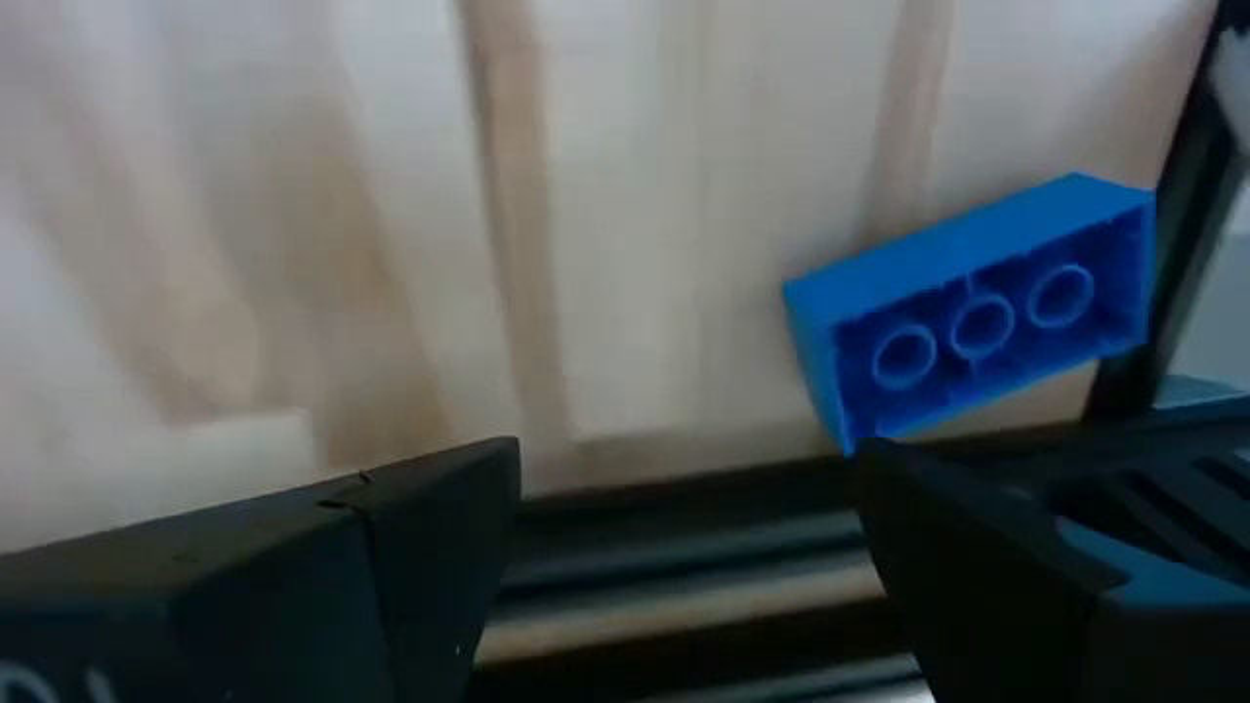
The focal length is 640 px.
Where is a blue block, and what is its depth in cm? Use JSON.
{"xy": [1004, 295], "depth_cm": 12.1}
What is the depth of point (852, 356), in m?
0.124
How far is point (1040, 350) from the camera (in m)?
0.127
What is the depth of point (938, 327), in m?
0.122
